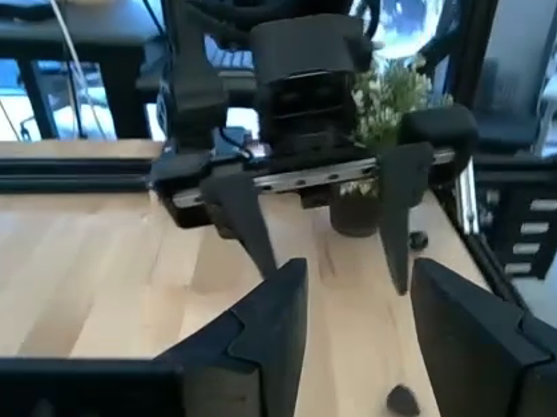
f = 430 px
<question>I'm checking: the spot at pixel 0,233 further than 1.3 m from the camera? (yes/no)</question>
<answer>No.</answer>
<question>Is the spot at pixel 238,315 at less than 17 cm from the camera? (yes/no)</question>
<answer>Yes.</answer>
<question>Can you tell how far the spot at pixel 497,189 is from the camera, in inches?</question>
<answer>25.3</answer>
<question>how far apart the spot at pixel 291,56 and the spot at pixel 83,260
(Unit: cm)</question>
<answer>40.1</answer>
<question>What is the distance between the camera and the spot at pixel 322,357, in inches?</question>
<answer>15.6</answer>
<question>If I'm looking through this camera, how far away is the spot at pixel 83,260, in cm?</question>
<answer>51.5</answer>
